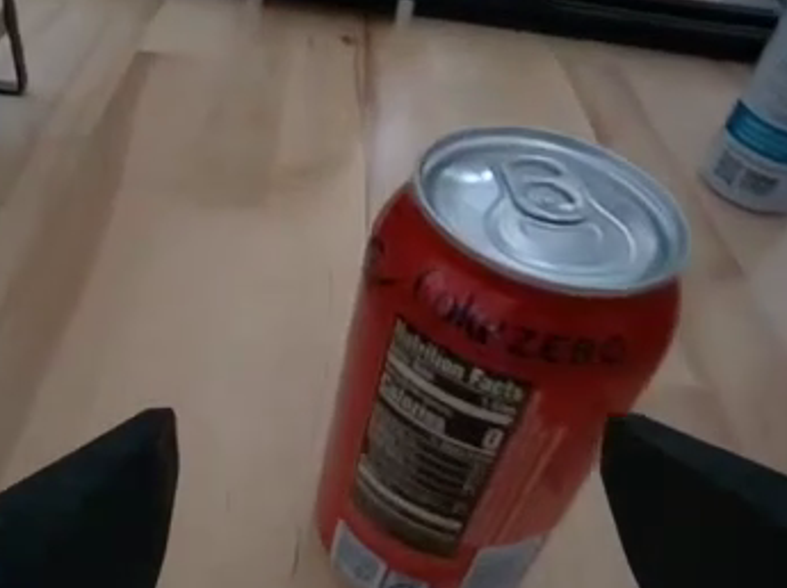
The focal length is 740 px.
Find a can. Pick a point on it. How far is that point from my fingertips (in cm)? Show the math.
Where the fingertips would meet: pixel (408, 452), depth ≈ 11.0 cm
Can: pixel (514, 317), depth ≈ 12.8 cm
Forward = object depth − fingertip depth = 12.8 − 11.0 = 1.8 cm
Right of the fingertips ≈ 2.0 cm
Down from the fingertips ≈ -2.0 cm
Distance = √(forward² + right² + down²) = √(1.8² + 2.0² + (-2.0)²) = 3.4 cm
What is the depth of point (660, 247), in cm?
13.5
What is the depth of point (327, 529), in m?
0.202
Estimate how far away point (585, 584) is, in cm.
22.2
